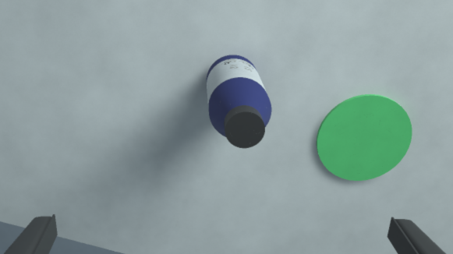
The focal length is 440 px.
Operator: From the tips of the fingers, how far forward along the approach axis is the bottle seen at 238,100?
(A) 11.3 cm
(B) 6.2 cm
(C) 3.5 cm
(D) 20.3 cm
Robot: (D)
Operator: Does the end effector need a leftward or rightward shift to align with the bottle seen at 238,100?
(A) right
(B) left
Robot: (A)
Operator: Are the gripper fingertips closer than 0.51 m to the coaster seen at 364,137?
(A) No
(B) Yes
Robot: (B)
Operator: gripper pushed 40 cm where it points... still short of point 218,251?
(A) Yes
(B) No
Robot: (B)
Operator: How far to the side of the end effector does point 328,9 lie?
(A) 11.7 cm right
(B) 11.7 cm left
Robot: (A)
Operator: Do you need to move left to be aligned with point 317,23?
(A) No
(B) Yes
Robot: (A)
